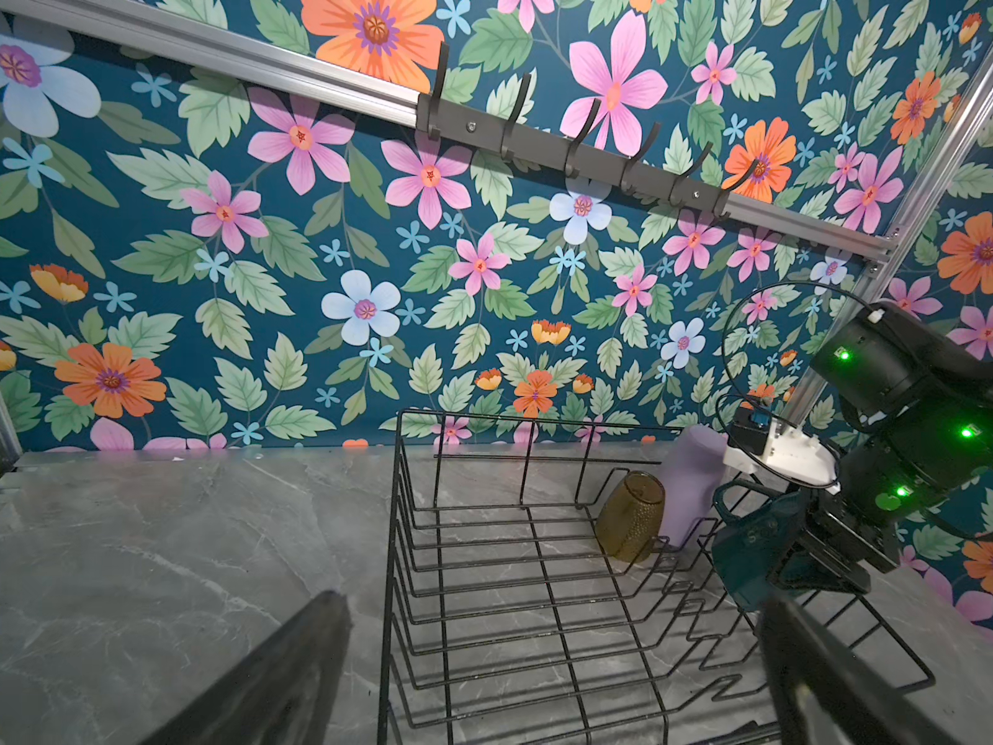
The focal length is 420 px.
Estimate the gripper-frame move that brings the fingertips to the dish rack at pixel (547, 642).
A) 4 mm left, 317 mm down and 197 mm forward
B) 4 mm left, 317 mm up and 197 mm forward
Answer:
A
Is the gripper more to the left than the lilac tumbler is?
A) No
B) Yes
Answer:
B
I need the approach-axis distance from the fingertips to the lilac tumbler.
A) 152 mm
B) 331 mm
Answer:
B
